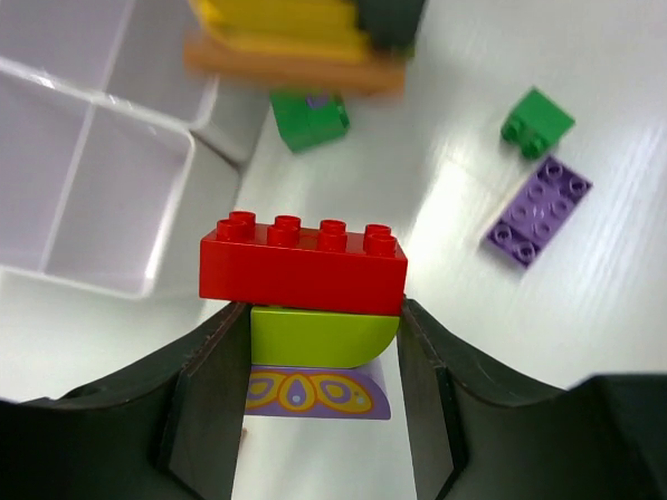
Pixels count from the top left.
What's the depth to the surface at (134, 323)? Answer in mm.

306

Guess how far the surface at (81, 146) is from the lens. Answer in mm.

224

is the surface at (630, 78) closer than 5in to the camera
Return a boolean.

False

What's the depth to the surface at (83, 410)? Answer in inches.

2.1

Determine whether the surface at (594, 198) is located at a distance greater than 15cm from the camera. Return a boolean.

True

